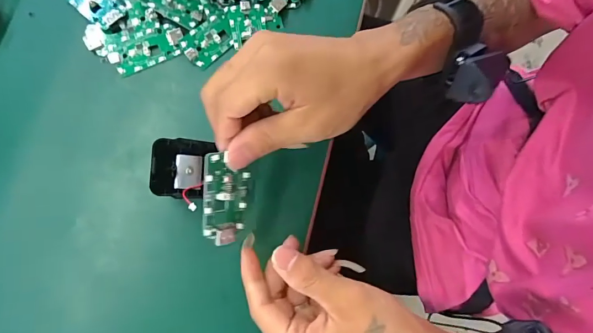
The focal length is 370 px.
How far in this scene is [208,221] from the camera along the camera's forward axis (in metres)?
0.246

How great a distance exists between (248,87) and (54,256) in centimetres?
22.7

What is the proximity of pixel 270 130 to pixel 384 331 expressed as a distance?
0.473ft

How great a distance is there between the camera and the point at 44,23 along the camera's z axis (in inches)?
12.69

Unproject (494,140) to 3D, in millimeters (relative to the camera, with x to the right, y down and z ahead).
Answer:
(226, -29, 422)

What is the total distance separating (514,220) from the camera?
37.8 centimetres

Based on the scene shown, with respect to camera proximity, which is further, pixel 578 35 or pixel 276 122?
pixel 578 35

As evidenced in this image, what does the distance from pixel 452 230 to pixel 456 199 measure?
0.121ft

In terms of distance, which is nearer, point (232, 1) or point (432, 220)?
point (232, 1)

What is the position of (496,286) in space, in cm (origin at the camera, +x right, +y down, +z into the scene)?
(20.0, 12.1, 37.2)

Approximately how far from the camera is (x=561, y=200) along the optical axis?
1.110 ft

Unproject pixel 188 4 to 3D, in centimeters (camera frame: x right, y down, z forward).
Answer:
(-9.7, -14.5, 33.3)

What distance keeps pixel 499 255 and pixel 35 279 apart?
42.6 cm

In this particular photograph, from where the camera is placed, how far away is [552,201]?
13.72 inches

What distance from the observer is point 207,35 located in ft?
1.084

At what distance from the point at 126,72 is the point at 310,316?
25.3 cm

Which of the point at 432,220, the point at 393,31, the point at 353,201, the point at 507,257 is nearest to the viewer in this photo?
the point at 393,31

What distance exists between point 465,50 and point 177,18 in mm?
241

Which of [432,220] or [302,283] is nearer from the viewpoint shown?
[302,283]

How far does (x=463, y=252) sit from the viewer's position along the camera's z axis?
439 mm

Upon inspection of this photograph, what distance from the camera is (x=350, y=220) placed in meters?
0.532

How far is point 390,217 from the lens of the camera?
0.537 m

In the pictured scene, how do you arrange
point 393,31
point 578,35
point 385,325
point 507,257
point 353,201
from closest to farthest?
point 385,325
point 393,31
point 578,35
point 507,257
point 353,201
